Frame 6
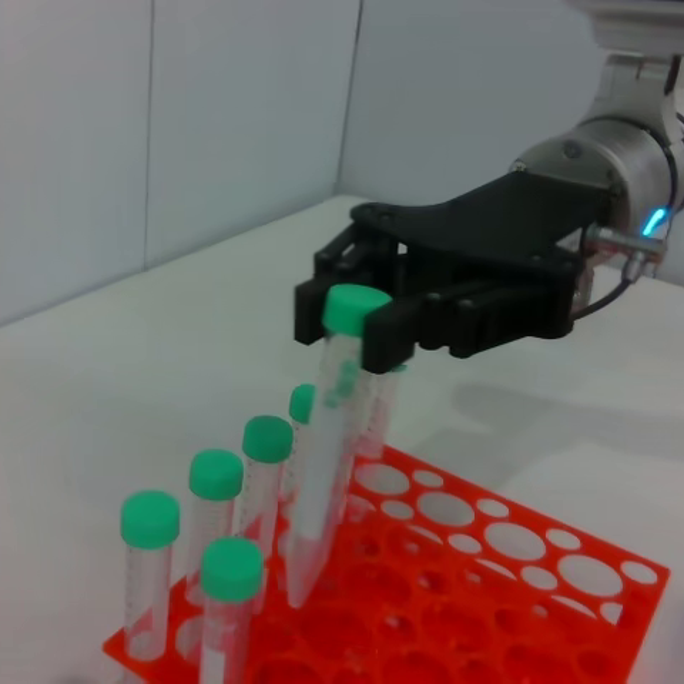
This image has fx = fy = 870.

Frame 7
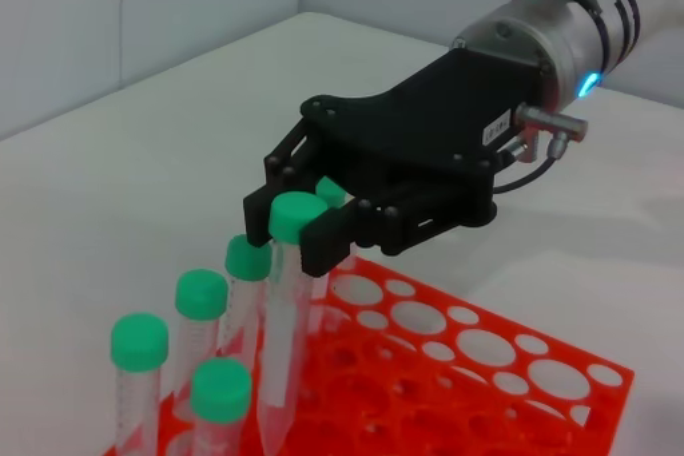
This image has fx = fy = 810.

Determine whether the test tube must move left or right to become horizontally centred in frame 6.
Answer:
right
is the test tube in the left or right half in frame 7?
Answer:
left
